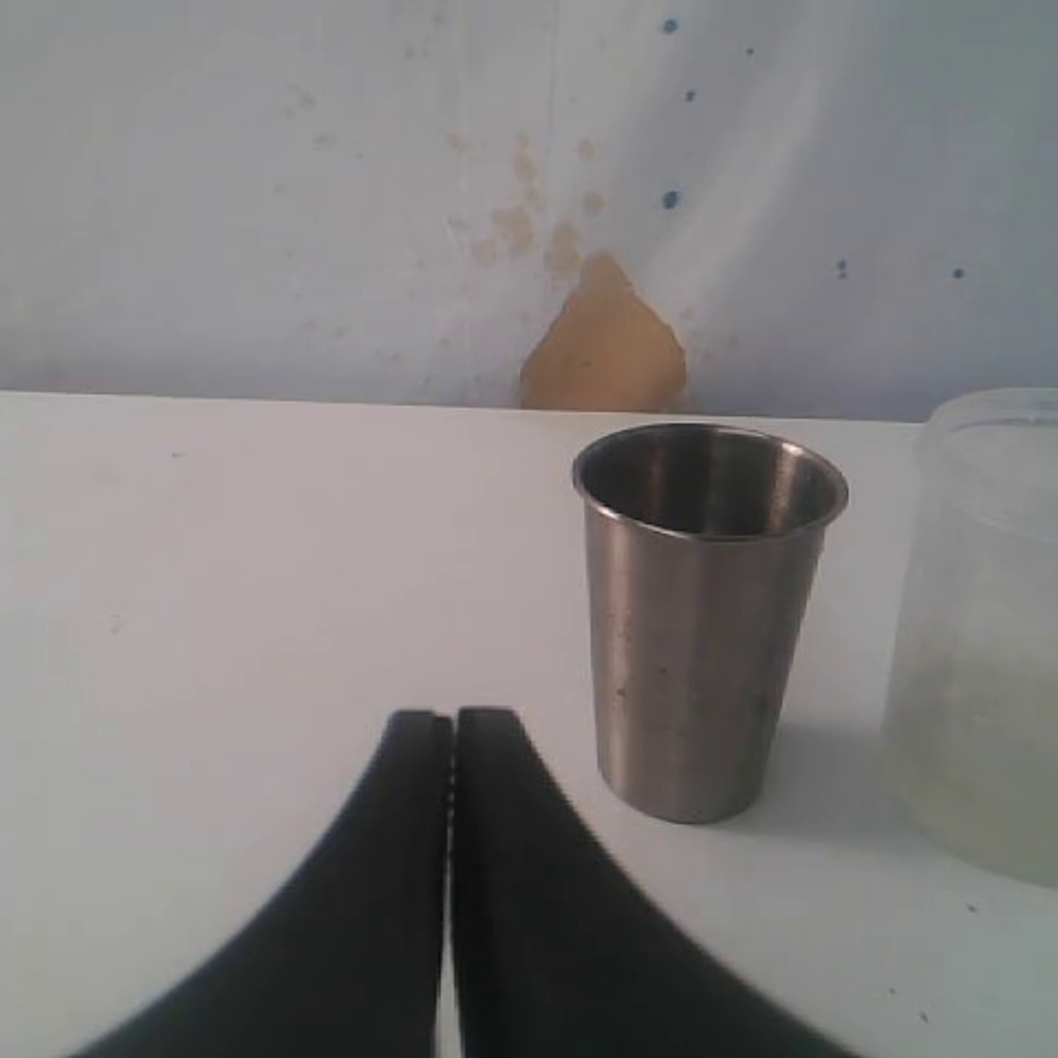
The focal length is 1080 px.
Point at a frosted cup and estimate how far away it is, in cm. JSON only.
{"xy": [1012, 728], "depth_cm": 34.0}
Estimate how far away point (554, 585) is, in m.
0.533
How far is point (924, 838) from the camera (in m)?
0.379
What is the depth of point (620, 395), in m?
0.761
